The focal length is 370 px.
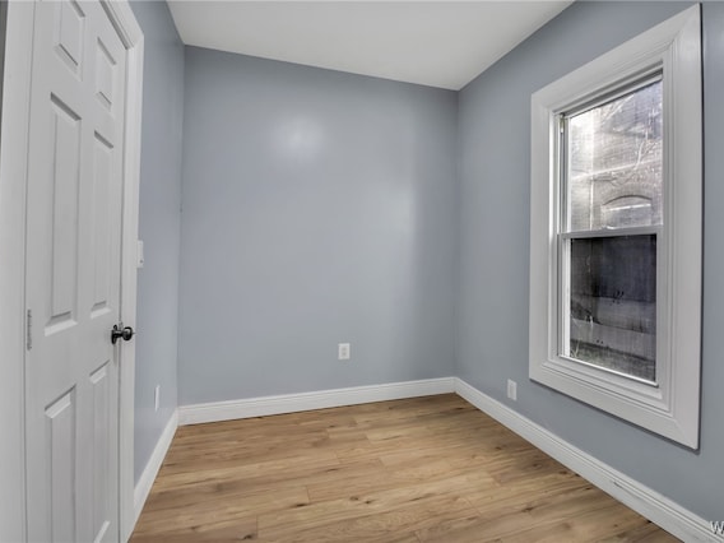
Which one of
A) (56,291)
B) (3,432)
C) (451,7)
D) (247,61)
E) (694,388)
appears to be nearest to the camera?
(3,432)

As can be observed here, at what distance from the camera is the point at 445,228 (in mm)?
3177

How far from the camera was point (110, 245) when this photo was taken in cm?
142

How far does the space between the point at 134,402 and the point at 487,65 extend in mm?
3059

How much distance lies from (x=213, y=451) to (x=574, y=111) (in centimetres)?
293

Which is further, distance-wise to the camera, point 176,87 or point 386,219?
point 386,219

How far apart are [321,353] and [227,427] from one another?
0.81 m

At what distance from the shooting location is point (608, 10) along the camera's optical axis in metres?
1.82

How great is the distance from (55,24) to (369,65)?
7.19 feet

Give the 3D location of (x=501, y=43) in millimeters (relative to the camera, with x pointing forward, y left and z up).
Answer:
(2475, -946, 1535)

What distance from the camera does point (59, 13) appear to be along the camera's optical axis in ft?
3.38

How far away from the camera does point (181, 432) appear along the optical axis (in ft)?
8.24

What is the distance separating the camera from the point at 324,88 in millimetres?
2870

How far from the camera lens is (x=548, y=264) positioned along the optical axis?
2.20m

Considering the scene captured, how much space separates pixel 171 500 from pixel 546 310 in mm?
2226

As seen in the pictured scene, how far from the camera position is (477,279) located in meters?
2.93

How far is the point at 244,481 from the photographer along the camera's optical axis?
196cm

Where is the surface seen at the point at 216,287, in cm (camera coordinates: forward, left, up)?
(267, 102, -11)

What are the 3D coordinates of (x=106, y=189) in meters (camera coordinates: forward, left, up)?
(1.37, 0.91, 0.29)

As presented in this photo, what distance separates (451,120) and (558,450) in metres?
2.60

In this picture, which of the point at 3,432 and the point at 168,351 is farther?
the point at 168,351

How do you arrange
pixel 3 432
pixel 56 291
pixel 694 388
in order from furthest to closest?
pixel 694 388
pixel 56 291
pixel 3 432
